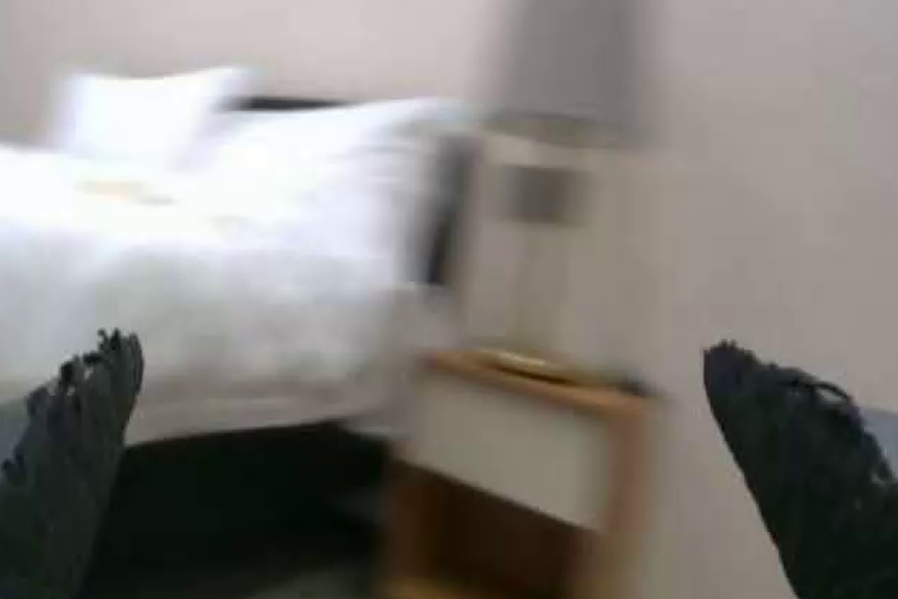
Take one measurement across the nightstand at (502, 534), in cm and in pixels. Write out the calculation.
Real size ≈ 46.1 cm
Edges: (391, 512), (624, 559)
Size in pixels = sqrt((624 - 391)^2 + (559 - 512)^2) = 238 px
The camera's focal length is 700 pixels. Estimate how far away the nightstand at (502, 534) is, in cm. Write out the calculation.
Distance from the camera = focal length * real size / size in pixels = 700 * 46.1 / 238 = 135.6 cm
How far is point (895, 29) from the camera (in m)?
1.19
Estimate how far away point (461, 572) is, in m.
1.55
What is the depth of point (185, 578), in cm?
148.7
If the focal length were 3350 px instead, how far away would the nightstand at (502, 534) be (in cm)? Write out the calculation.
Distance from the camera = focal length * real size / size in pixels = 3350 * 46.1 / 238 = 648.9 cm
